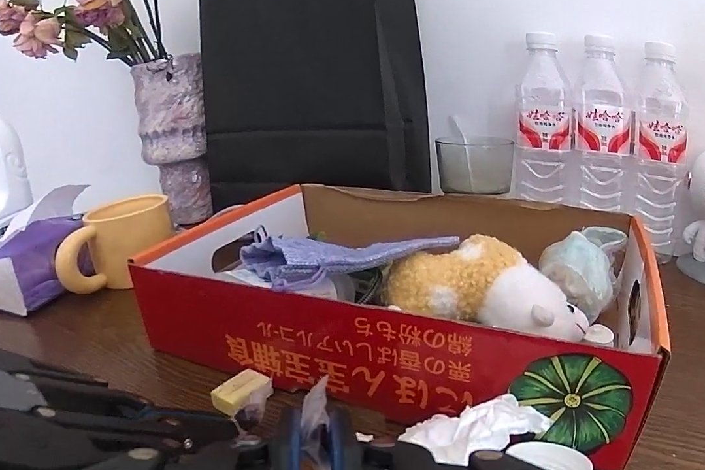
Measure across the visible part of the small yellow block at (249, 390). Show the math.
Real size ≈ 3.7 cm
Edge pixels: (211, 400), (271, 385)
Apparent size = √((271 − 211)² + (400 − 385)²) = 62 px
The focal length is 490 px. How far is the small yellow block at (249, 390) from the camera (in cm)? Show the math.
Distance from the camera = focal length × real size / apparent size = 490 × 3.7 / 62 = 29.2 cm
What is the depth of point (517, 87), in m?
0.44
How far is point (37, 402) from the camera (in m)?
0.17
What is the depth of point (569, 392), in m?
0.19
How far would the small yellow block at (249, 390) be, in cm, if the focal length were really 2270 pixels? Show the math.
Distance from the camera = focal length × real size / apparent size = 2270 × 3.7 / 62 = 135.5 cm
